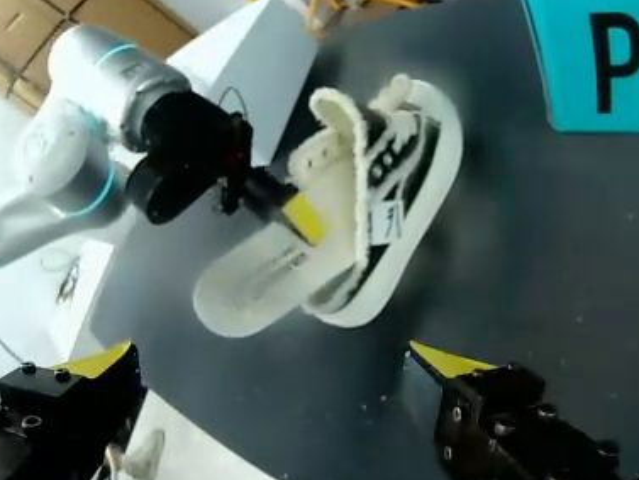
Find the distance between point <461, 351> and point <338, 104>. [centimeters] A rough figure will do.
Somewhere around 21 centimeters.

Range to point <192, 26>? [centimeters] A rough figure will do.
Maybe 148 centimeters.

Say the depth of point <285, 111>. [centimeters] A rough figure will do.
Roughly 54 centimeters.

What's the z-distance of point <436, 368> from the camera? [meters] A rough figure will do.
Approximately 0.09 meters.

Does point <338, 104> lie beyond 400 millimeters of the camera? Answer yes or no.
No.

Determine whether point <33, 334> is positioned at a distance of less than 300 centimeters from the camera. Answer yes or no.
Yes.

